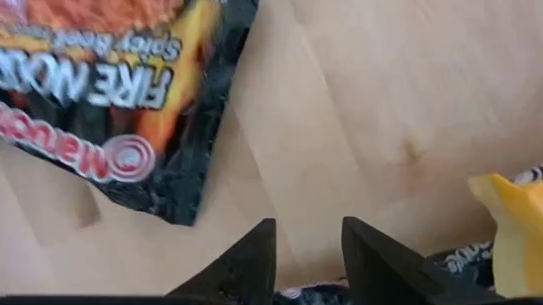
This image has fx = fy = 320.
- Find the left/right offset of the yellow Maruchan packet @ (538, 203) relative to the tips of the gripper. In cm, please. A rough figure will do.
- right by 6 centimetres
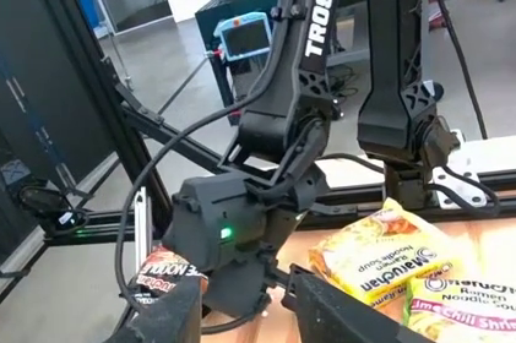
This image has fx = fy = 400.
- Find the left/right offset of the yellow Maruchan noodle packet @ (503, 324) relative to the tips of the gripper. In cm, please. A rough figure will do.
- right by 25 centimetres
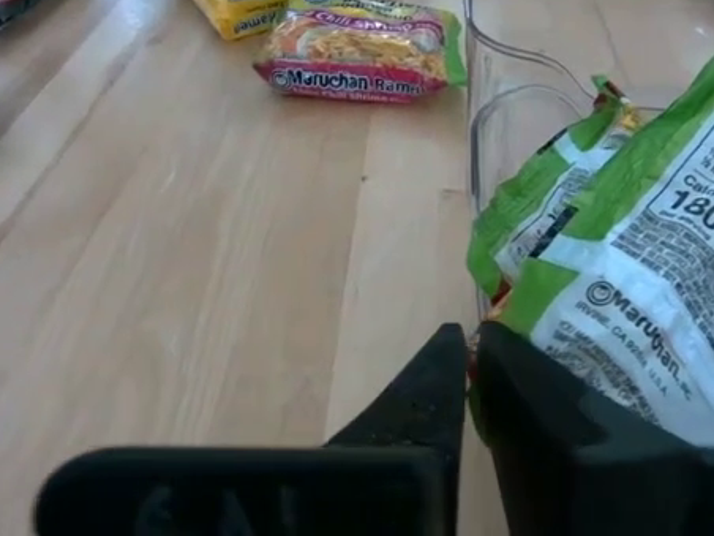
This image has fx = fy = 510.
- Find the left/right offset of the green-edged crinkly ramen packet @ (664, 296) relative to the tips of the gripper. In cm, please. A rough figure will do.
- right by 4 centimetres
